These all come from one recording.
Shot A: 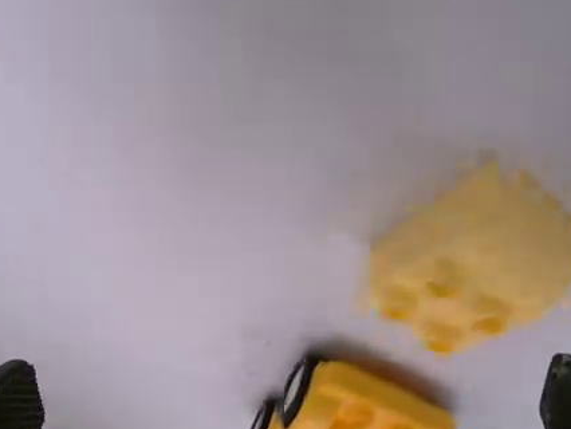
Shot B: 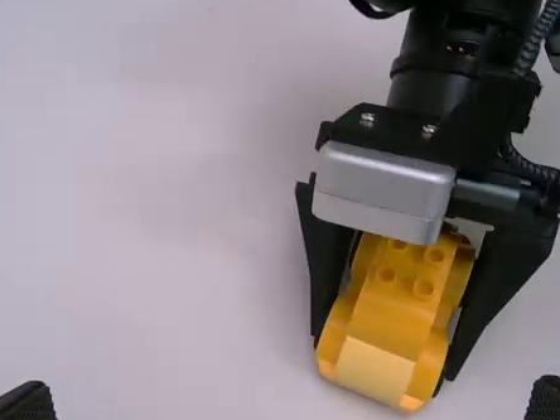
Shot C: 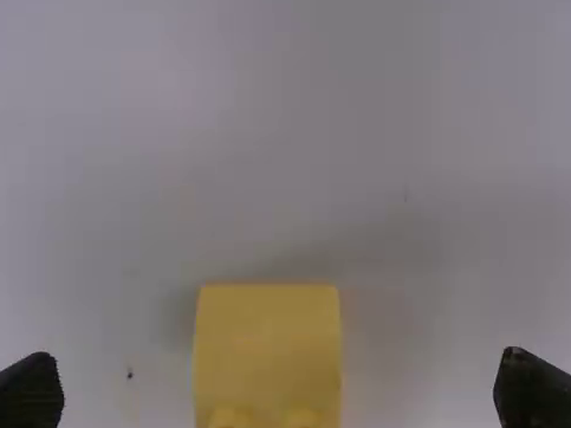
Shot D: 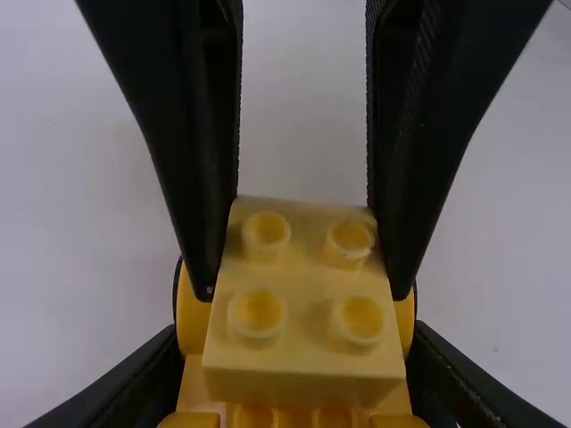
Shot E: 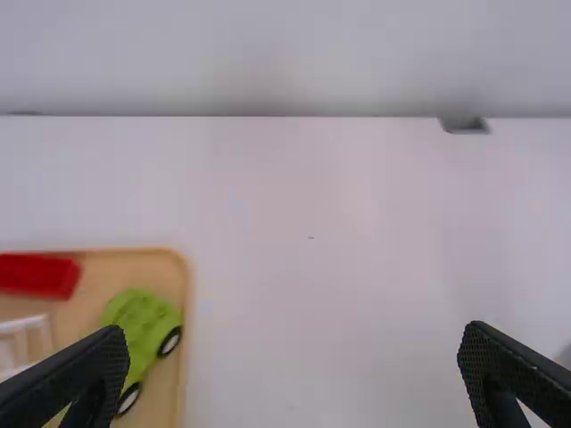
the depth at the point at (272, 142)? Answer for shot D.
6.1 in
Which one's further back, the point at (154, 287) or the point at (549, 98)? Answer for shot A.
the point at (154, 287)
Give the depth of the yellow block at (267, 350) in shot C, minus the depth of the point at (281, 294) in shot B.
-6.9 in
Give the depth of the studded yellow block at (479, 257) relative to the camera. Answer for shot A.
4.8 in
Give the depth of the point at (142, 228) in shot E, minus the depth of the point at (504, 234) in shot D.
8.8 in
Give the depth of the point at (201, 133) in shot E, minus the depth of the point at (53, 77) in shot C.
13.3 in
